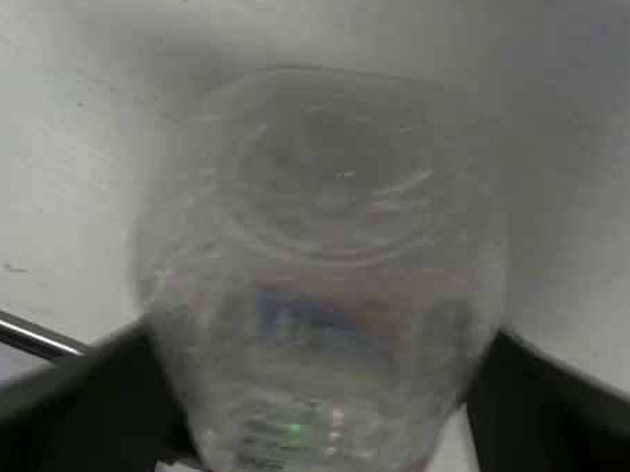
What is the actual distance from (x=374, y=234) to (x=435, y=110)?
35mm

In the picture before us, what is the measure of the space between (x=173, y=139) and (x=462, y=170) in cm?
7.2

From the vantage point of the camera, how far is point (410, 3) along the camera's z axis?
0.331ft

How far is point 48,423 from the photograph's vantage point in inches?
3.05

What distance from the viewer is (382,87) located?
0.115m

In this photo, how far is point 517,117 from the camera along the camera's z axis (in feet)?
0.371

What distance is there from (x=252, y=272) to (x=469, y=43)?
7.4 cm

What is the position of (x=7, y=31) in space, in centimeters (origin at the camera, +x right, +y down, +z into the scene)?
(-6.9, -4.6, 12.7)

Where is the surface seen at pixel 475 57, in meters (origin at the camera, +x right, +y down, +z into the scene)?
(0.031, -0.035, 0.106)

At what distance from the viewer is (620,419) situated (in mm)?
70

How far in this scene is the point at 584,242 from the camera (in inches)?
5.31

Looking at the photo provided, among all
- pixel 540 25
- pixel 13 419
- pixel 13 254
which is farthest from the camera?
pixel 13 254

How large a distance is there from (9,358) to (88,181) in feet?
0.530

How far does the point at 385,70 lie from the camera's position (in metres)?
0.112

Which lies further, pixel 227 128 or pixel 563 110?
pixel 227 128

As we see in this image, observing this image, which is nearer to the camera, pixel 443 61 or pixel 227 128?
pixel 443 61

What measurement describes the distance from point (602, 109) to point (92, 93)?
0.115m

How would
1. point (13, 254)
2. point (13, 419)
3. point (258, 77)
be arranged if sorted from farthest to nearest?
point (13, 254), point (258, 77), point (13, 419)

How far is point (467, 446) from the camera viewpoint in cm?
25.1

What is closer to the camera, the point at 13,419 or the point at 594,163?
the point at 13,419

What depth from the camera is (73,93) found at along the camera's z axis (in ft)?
0.448

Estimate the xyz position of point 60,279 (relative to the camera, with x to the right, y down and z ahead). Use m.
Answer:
(-0.095, 0.016, 0.209)

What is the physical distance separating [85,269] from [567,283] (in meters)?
0.161
